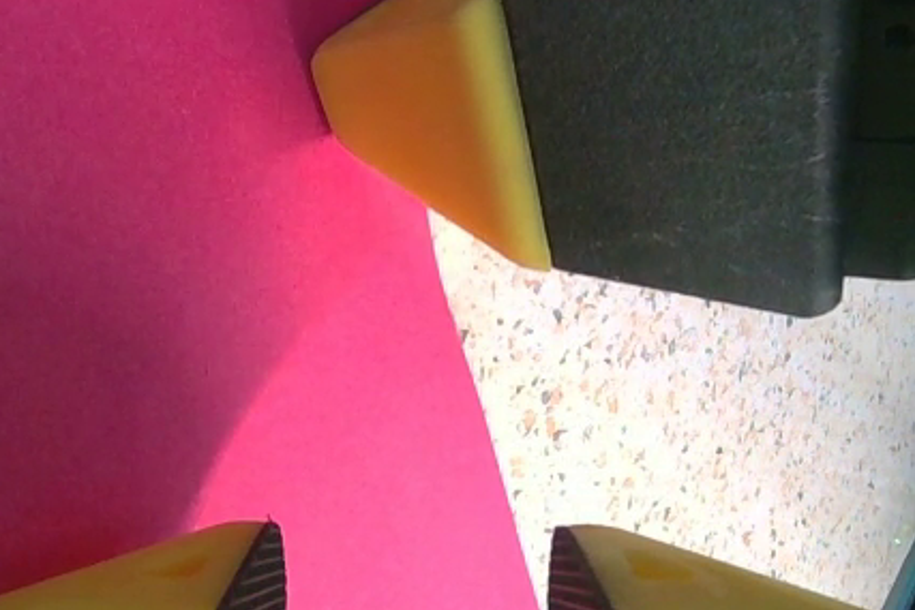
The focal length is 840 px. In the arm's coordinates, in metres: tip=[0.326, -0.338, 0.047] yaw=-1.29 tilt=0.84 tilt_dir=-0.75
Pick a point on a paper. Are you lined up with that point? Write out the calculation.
Paper: at (39, 174)
Spot straight below the gripper: (249, 483)
Gap right in the picture ~ -0.028 m
Gap up in the picture ~ 0.044 m
Picture right, in the arm's axes = (cos(yaw), sin(yaw)) = (cos(-1.29), sin(-1.29)) = (0.277, -0.961)
Picture up, in the arm's axes = (-sin(yaw), cos(yaw)) = (0.961, 0.277)
Move = gap right * picture right + gap up * picture up = -0.028 * (0.277, -0.961) + 0.044 * (0.961, 0.277) = (0.035, 0.039) m
Goal = tip + move = (0.326, -0.338) + (0.035, 0.039) = (0.361, -0.299) m
Length of the move = sqrt(0.035**2 + 0.039**2) = 0.052 m
Lined up (within 0.02 m)? 0.052 >= 0.02, so no
